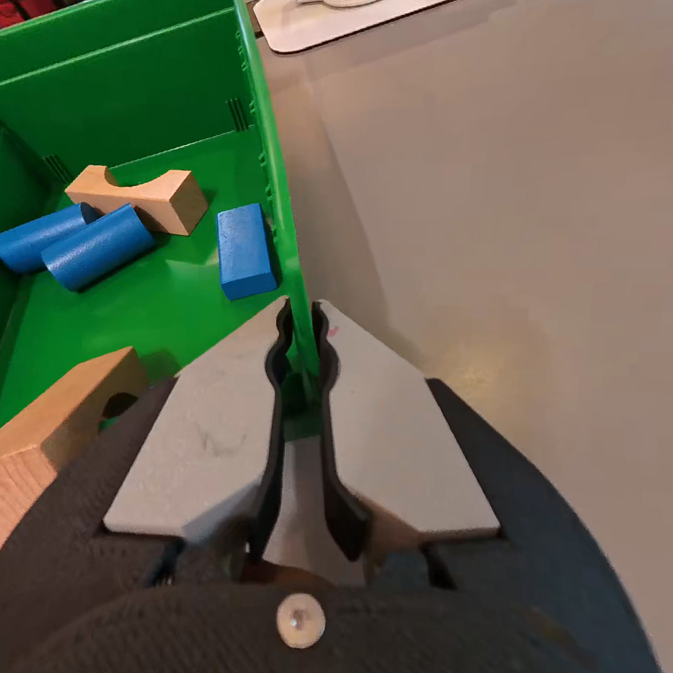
Which one's further back, the spot at pixel (213, 164) or the spot at pixel (396, 388)? Tell me briefly. Answer: I think the spot at pixel (213, 164).
Depth order question: does the spot at pixel (200, 103) come after the spot at pixel (241, 280) going away from the camera? Reply YES or NO. Answer: YES
Compare the depth of the spot at pixel (107, 387) and the spot at pixel (348, 402). Which is farther? Tell me briefly. Answer: Farther: the spot at pixel (107, 387)
How far is the spot at pixel (568, 334) from me, looking through this camera (centimeters)? Tell me briefly. Answer: 19 cm or so.
Give an estimate of the distance between the spot at pixel (568, 334) and the spot at pixel (241, 280). (in centimeters) Tell me briefly. Answer: Around 16 cm.
